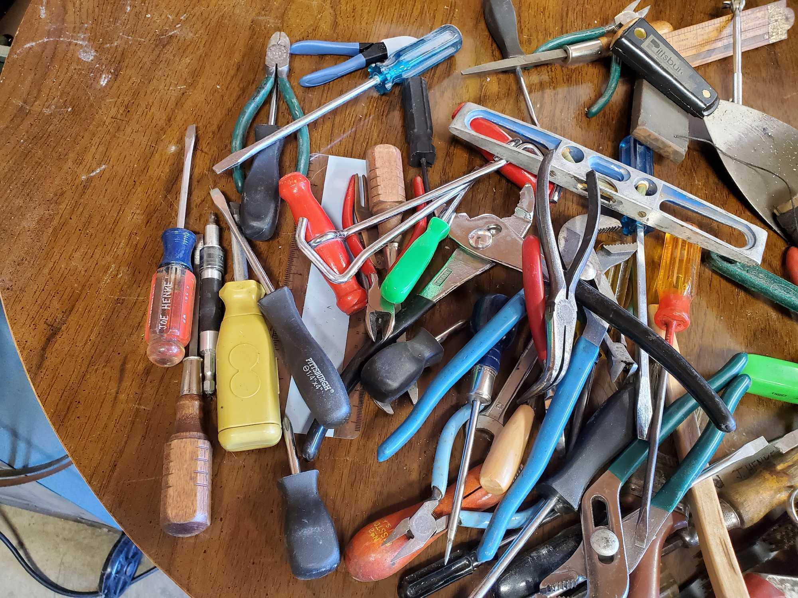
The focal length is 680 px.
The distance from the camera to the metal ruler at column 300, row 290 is 18.7 in.
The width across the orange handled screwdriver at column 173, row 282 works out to 1.1 in.
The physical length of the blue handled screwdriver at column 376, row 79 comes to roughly 8.6 in.
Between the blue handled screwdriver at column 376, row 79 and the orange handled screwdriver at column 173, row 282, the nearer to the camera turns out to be the orange handled screwdriver.
